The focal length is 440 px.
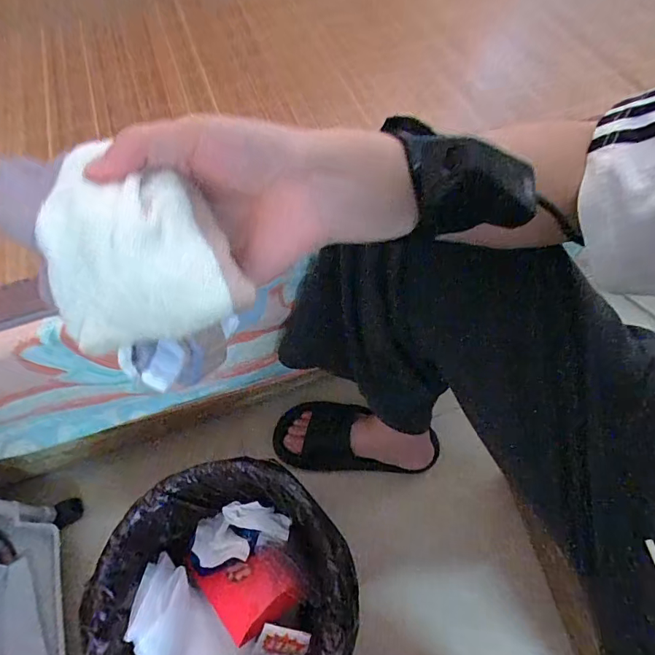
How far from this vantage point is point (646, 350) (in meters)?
0.37

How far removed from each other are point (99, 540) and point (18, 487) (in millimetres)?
138

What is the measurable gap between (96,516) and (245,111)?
0.63 metres

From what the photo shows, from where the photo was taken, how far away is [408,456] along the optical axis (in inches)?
26.07

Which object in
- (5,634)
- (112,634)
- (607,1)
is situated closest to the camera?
(112,634)

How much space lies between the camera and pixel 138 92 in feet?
1.93

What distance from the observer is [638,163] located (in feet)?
0.82

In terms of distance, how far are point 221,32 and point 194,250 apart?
0.61m

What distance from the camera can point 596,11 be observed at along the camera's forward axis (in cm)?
72.1

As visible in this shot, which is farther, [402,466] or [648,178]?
[402,466]

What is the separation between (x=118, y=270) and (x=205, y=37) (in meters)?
0.66

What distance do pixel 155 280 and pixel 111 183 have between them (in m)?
0.06

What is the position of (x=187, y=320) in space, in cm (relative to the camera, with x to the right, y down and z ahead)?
(-6.3, -0.3, 19.9)

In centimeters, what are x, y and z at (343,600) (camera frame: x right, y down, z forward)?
(1.5, 26.4, 42.5)

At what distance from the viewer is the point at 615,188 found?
25.9cm

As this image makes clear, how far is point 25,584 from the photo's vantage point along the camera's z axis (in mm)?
597

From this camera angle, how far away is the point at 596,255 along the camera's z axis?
0.28 meters

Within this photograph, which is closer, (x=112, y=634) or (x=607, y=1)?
(x=112, y=634)

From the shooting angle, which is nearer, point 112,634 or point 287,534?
point 112,634

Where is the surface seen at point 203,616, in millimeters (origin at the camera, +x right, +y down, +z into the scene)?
(-135, 316, 481)

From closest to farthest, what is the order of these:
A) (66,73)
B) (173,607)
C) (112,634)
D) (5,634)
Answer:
(112,634) → (173,607) → (5,634) → (66,73)

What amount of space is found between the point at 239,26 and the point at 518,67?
15.53 inches

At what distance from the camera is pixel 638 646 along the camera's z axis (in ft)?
1.15
